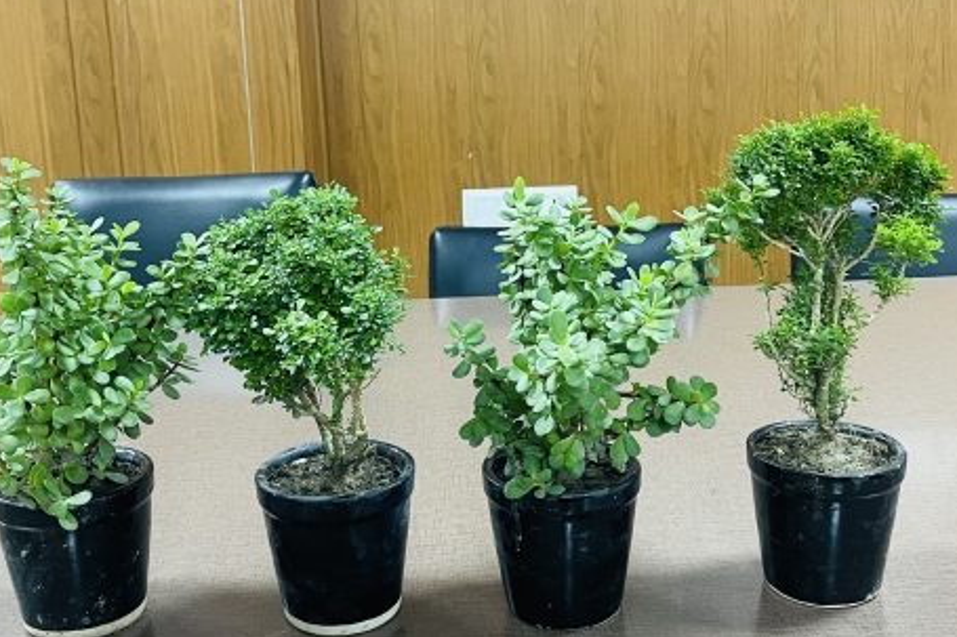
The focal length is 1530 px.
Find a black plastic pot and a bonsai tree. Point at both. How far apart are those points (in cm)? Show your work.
Black plastic pot: at (83, 558), depth ≈ 112.7 cm
Bonsai tree: at (55, 347), depth ≈ 108.5 cm
Difference in the image plane ≈ 15.7 cm
Depth difference = 112.7 - 108.5 = 4.2 cm
Distance = √(difference in the image plane² + depth difference²) = √(15.7² + 4.2²) = 16.3 cm
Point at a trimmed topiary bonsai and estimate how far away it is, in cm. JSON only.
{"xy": [821, 335], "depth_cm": 113.4}
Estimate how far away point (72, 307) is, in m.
1.092
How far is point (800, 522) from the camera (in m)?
1.144
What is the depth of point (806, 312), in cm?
116.4
